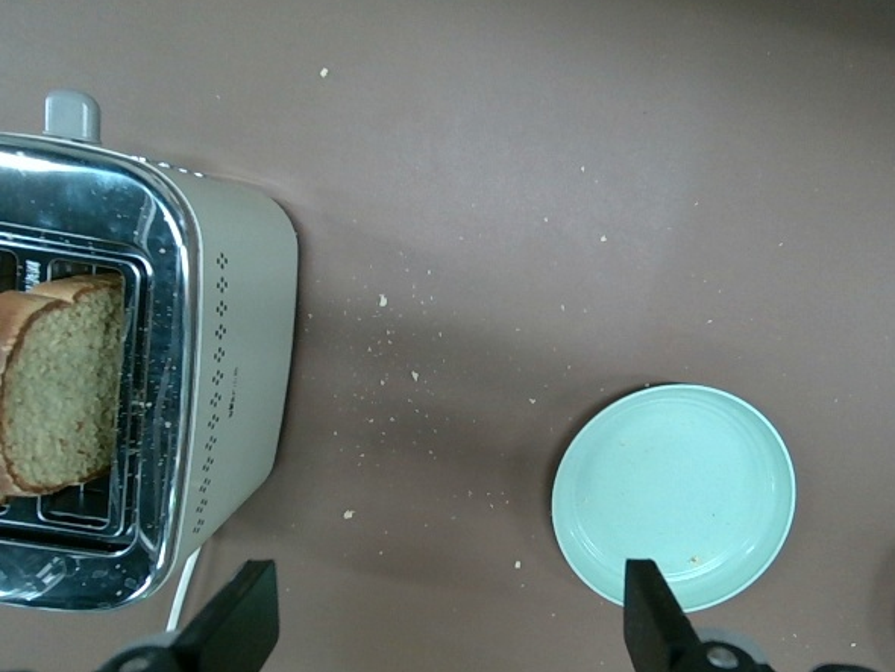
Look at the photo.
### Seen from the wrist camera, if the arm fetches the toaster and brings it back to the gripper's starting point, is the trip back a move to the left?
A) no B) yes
A)

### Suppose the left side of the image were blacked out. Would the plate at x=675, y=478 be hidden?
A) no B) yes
A)

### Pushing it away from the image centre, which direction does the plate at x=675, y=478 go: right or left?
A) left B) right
B)

